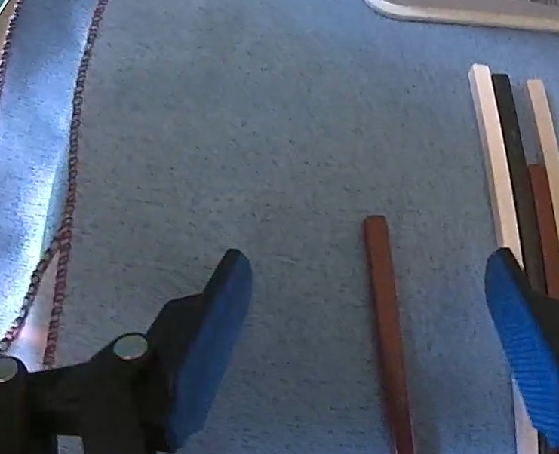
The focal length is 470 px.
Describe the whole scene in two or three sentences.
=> A gripper with padded fingers is held over a blue-grey fabric surface with a stitched edge on the left. A brown stick lies alone between the fingers, while pale, black and brown sticks lie side by side on the right. Part of a pale-rimmed object shows at the top right.
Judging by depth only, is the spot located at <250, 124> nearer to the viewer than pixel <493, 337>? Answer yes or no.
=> No
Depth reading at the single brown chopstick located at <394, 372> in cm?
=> 12.2 centimetres
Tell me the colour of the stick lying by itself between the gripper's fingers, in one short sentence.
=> The stick is reddish-brown.
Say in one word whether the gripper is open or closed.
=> Open
